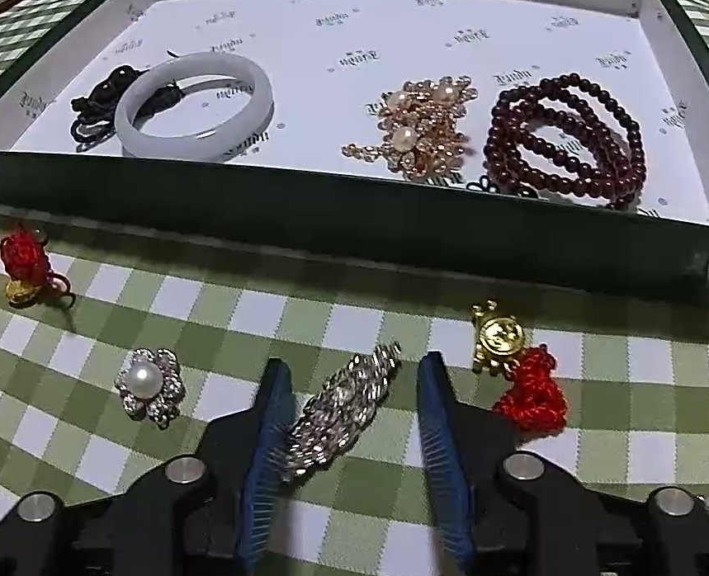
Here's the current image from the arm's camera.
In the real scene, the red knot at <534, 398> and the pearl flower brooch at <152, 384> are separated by 101 mm, point to point.
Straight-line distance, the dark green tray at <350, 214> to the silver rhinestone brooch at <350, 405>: 51 mm.
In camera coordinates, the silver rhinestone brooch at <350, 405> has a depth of 128 mm.
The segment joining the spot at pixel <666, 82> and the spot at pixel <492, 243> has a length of 154 mm.
